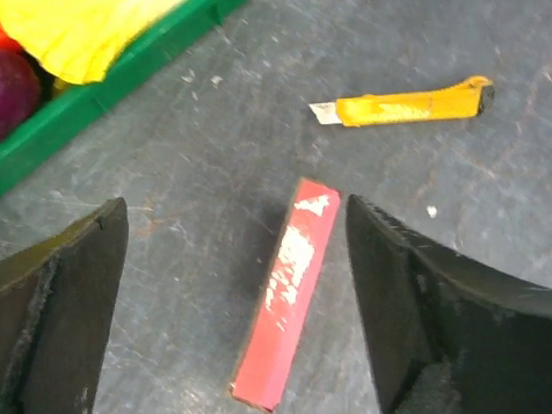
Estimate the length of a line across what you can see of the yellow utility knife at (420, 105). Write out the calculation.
Physical size ≈ 14.3 cm
Edge pixels: (319, 122), (493, 93)
Apparent size = √((493 - 319)² + (122 - 93)²) = 176 px
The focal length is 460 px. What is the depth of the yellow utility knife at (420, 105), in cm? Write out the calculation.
Distance from the camera = focal length × physical size / apparent size = 460 × 14.3 / 176 = 37.4 cm
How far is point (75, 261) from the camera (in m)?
0.101
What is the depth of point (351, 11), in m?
0.407
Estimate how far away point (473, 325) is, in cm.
7.0
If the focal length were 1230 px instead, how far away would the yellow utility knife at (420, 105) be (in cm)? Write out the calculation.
Distance from the camera = focal length × physical size / apparent size = 1230 × 14.3 / 176 = 99.9 cm
